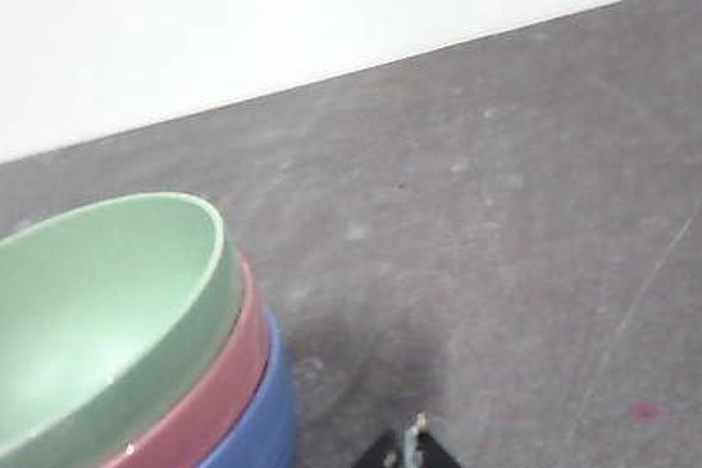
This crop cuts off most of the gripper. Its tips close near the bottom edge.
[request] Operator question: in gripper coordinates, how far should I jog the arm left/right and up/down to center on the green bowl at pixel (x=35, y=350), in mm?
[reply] The gripper should go 152 mm to the left and 62 mm down.
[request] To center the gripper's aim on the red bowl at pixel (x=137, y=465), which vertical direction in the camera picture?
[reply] Down, in the camera frame.
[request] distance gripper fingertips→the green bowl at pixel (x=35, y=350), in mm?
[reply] About 240 mm.
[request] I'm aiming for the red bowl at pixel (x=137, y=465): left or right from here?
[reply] Easy: left.
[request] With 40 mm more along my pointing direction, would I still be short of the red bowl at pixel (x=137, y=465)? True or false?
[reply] true
